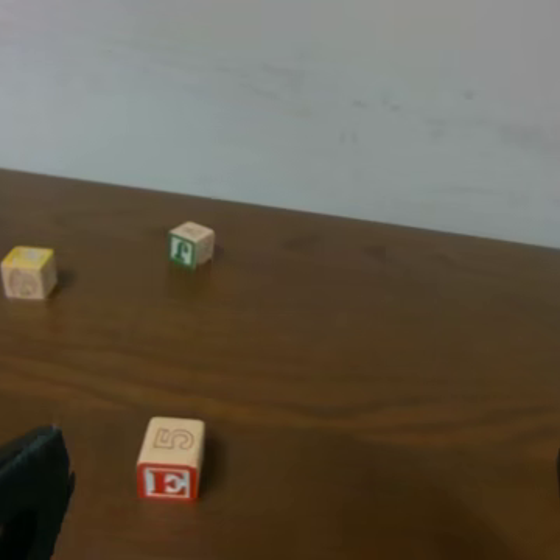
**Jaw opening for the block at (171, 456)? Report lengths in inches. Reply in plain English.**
Just about 1.2 in.

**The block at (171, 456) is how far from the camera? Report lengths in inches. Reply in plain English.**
I'd estimate 10.0 in.

